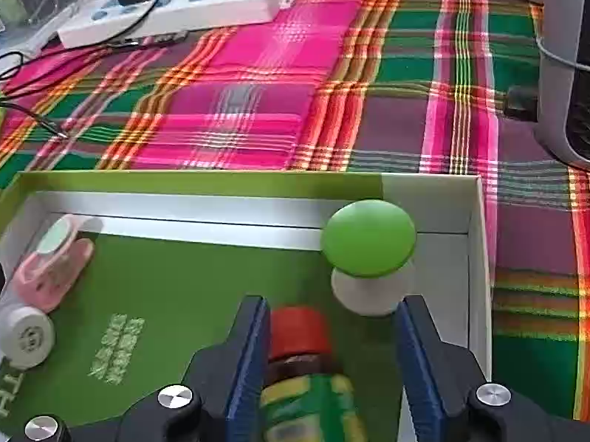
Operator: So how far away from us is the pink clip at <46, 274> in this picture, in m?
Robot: 0.181
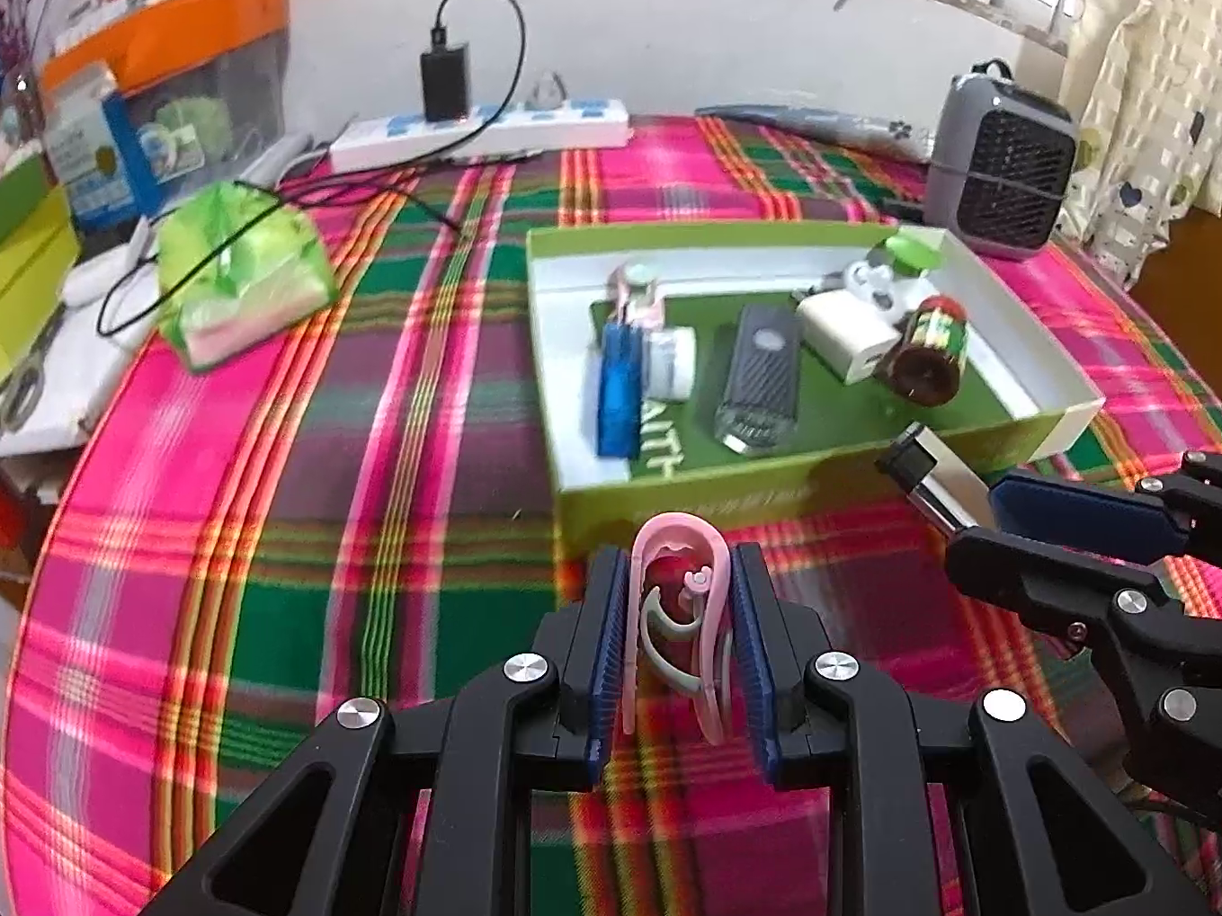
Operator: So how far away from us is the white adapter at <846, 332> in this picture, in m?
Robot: 0.227
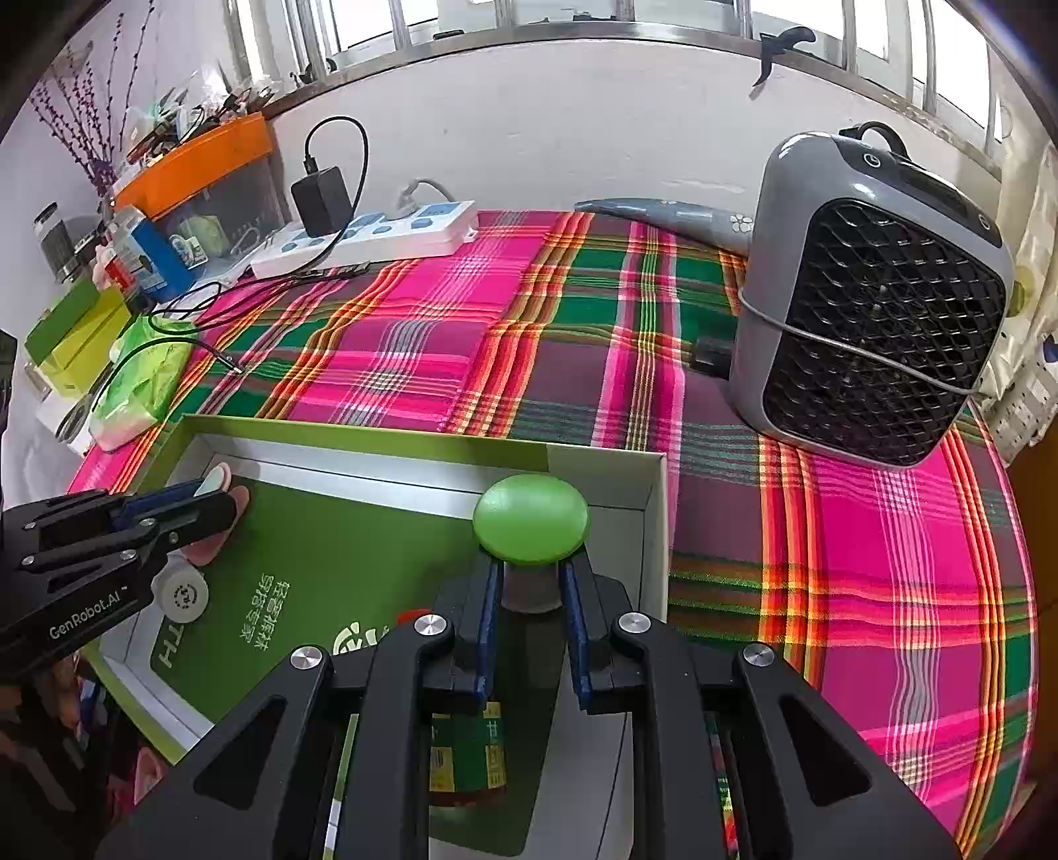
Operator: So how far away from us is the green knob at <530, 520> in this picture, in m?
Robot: 0.105
